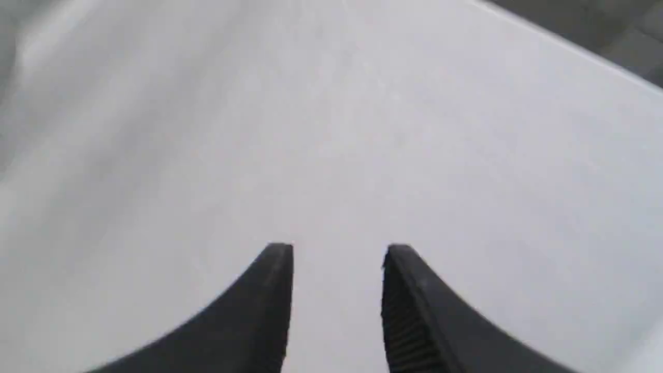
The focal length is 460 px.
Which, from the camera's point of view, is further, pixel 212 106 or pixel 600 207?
pixel 212 106

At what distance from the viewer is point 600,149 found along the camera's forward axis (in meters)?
0.53

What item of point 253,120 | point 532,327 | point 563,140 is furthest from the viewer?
point 253,120

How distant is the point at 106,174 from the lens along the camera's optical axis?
2.053ft

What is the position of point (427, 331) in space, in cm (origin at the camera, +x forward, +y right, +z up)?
(7.7, 1.6, -2.6)

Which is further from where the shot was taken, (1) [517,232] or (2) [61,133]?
(2) [61,133]

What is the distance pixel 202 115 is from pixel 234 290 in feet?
1.93

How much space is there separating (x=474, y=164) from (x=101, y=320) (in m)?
0.47

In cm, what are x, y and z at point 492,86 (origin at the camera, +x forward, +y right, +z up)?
(58.6, 20.3, 11.2)

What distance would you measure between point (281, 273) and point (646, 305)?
47.8 centimetres

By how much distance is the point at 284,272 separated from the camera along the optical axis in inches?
3.98

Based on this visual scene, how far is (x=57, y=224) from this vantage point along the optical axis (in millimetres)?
603

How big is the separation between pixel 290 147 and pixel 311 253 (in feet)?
0.48

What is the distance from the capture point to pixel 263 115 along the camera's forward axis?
629 millimetres

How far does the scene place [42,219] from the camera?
61.2 cm

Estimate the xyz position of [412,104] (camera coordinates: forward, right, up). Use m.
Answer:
(0.595, 0.104, 0.091)

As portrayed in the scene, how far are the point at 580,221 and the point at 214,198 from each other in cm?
42.2

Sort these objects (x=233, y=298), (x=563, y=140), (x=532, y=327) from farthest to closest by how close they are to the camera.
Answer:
(x=563, y=140)
(x=532, y=327)
(x=233, y=298)

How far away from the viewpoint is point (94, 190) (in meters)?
0.62

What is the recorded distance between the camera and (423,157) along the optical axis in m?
0.56

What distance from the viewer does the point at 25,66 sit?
70.2 cm

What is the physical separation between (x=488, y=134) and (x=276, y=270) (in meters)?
0.51
